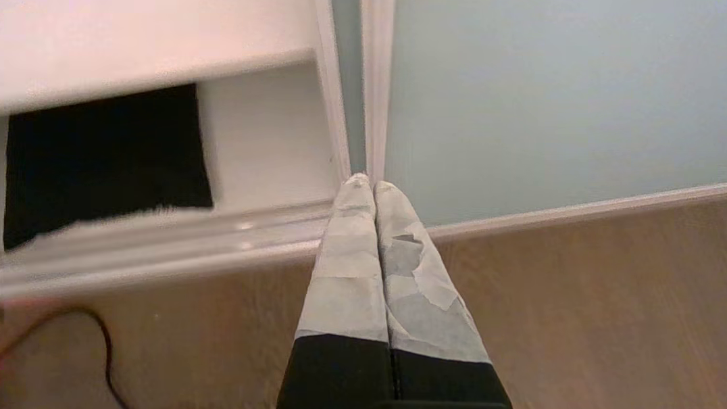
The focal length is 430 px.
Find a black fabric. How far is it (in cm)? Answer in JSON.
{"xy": [104, 154], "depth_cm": 86.5}
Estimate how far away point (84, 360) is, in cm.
90.9
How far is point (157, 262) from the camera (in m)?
0.90
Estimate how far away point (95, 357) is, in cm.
90.9
